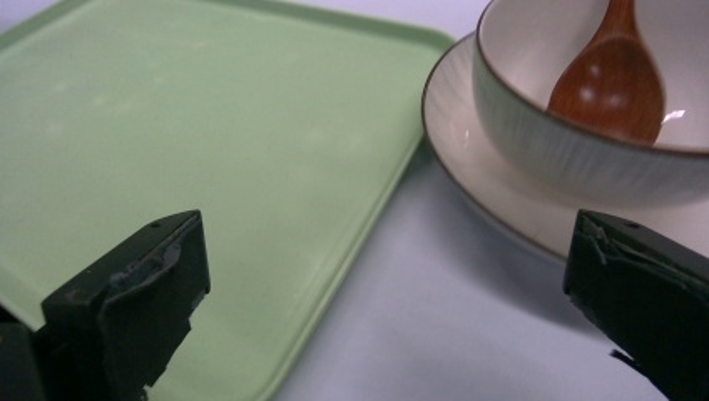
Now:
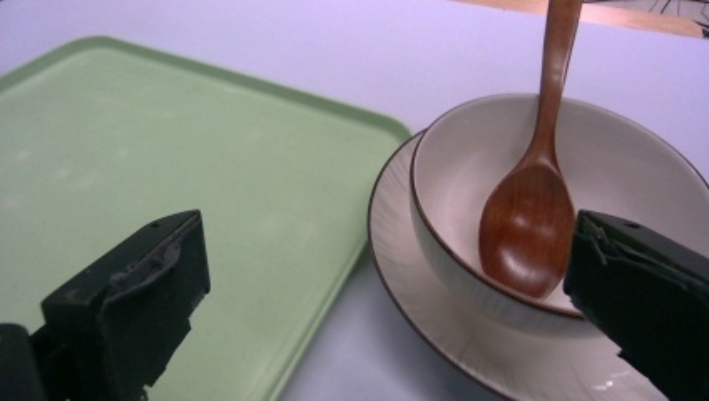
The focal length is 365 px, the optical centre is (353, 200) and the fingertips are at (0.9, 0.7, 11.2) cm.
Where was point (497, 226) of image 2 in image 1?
[570, 109]
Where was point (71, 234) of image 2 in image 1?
[113, 154]
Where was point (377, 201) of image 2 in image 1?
[429, 100]
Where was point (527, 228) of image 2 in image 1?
[606, 103]
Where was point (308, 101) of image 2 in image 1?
[342, 21]
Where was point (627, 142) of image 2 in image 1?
out of view
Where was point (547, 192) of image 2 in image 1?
[627, 65]
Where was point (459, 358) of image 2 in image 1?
[535, 233]
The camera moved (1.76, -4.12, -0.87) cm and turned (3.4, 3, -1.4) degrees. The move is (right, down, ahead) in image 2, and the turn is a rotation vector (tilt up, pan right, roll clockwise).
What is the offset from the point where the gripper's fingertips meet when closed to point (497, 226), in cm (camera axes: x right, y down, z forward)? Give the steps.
In image 1: (570, 109)
Lens distortion: small
With the camera's turn undone = (570, 109) rotated by (-3.4, -3, 1.4) degrees = (544, 139)
Disparity in y = 139 − 226 = -87 px
Pixels from centre = 139 − 200 = -61 px
Depth = (focal length × move down − pixels from centre × move ahead) / disparity = (365 × (-4.12) − (-61) × (-0.87)) / (-87) = (-1503.8 − 53.07) / (-87) = -1556.87 / (-87) = 17.9 cm
Right of the camera = (x − centre x) × depth / focal length = (497 − 353) × 17.9 / 365 = 7.1 cm
Down from the camera = (y − centre y) × depth / focal length = (226 − 200) × 17.9 / 365 = 1.3 cm
Offset = (right, down, depth) − fingertips = (7.1, 1.3, 17.9) − (0.9, 0.7, 11.2) = (6.2, 0.6, 6.7) cm
If I closed now, would that point be between the fingertips? no
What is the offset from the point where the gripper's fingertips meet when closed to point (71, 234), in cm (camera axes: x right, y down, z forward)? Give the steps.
In image 1: (113, 154)
Lens distortion: small
With the camera's turn undone = (113, 154) rotated by (-3.4, -3, 1.4) degrees = (87, 168)
Disparity in y = 168 − 234 = -66 px
Pixels from centre = 168 − 200 = -32 px
Depth = (focal length × move down − pixels from centre × move ahead) / disparity = (365 × (-4.12) − (-32) × (-0.87)) / (-66) = (-1503.8 − 27.84) / (-66) = -1531.64 / (-66) = 23.2 cm
Right of the camera ≈ -18.2 cm
Down from the camera ≈ 2.2 cm
Offset = (right, down, depth) − fingertips = (-18.2, 2.2, 23.2) − (0.9, 0.7, 11.2) = (-19.1, 1.5, 12.0) cm
If I closed now, would that point be between the fingertips? no
